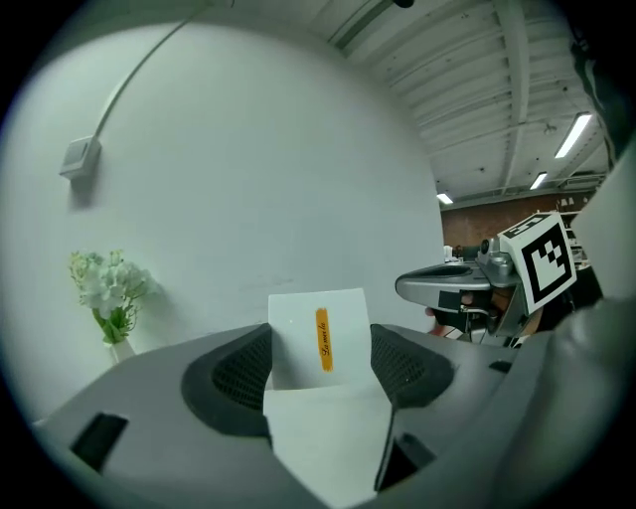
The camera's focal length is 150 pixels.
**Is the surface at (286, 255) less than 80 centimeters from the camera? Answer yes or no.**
yes

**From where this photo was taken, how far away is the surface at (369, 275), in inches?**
21.1 inches

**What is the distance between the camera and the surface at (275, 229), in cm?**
35.4 centimeters

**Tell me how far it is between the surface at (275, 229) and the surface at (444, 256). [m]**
1.490 meters

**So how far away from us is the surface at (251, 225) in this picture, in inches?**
12.7 inches

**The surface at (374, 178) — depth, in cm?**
58.5 centimeters

